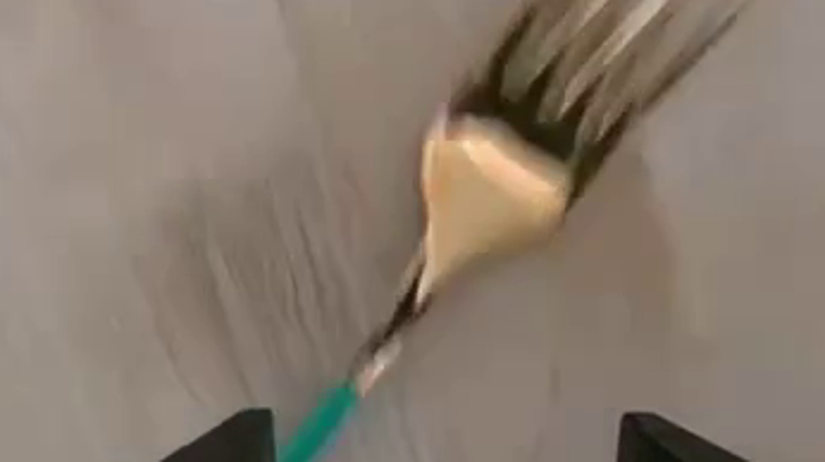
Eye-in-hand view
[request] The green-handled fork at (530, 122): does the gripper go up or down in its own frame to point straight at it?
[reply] Up.
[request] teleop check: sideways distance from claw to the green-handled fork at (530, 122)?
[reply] Right by 0.014 m.
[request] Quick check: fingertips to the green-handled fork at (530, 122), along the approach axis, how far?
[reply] Around 0.032 m.
